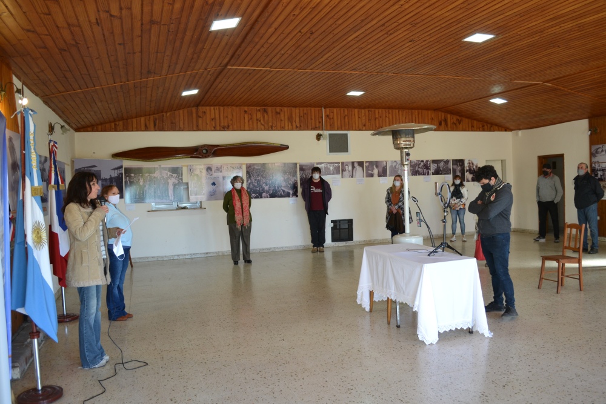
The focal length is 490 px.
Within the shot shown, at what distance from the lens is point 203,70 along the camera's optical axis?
6.11 metres

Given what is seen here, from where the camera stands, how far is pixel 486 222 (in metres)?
4.79

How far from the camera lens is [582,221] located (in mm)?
8570

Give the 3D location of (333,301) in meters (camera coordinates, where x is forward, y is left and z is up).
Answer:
(5.62, -0.35, -1.15)

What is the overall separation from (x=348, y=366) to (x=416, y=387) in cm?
58

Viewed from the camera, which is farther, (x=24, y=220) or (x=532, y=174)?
(x=532, y=174)

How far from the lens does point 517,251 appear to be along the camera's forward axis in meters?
8.81

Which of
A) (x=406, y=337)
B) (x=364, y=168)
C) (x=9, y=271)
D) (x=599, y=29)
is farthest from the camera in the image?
(x=364, y=168)

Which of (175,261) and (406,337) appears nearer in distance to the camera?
(406,337)

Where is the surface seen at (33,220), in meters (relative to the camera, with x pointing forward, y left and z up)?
(3.21, 1.77, -0.12)

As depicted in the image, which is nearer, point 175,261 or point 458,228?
point 175,261

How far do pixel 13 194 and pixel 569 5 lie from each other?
5284 mm

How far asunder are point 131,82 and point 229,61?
3.95 feet

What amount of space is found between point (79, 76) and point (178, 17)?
182 cm

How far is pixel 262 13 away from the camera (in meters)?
4.34

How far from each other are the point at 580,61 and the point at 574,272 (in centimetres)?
288

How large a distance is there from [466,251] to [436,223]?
7.88ft

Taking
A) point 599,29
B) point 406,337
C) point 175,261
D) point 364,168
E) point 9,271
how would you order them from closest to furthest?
point 9,271
point 406,337
point 599,29
point 175,261
point 364,168

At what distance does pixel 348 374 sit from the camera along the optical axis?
3502 millimetres

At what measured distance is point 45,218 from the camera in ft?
19.0

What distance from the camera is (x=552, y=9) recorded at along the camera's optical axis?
4652 millimetres

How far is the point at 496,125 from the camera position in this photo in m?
11.8

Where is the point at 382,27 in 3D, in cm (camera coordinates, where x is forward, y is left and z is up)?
(495, -81, 177)
